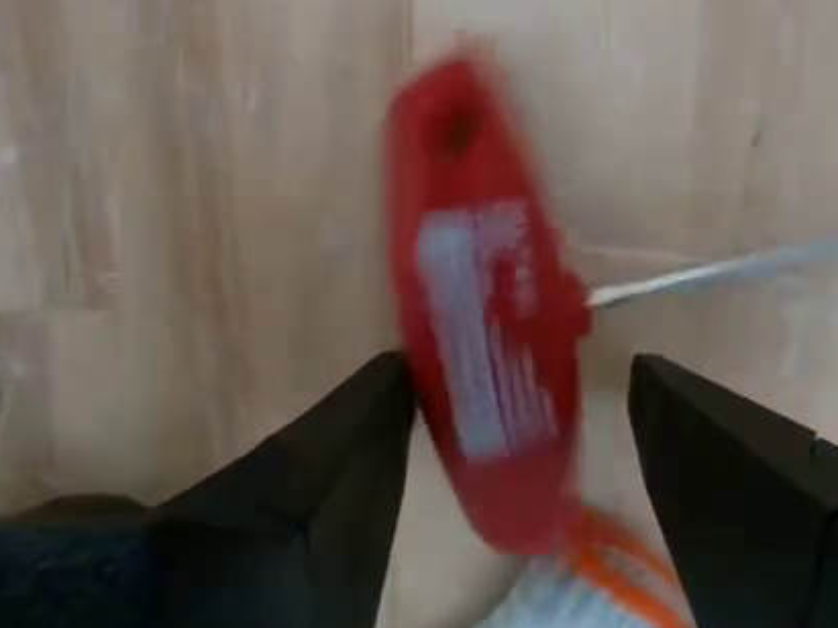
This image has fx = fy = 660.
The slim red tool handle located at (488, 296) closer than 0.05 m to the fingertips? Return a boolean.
True
